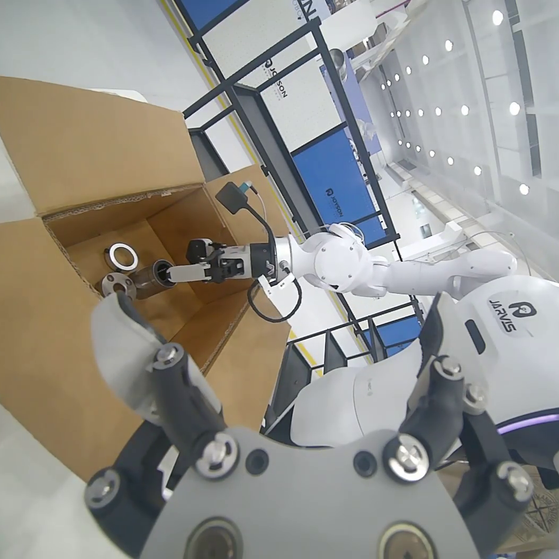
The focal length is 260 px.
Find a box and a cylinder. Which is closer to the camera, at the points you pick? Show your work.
Box: pixel (106, 169), depth ≈ 26.8 cm
Cylinder: pixel (151, 280), depth ≈ 39.5 cm
Depths: 26.8 < 39.5
Closer: box
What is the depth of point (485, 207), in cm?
545.9
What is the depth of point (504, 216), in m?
5.043
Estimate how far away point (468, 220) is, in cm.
563.7
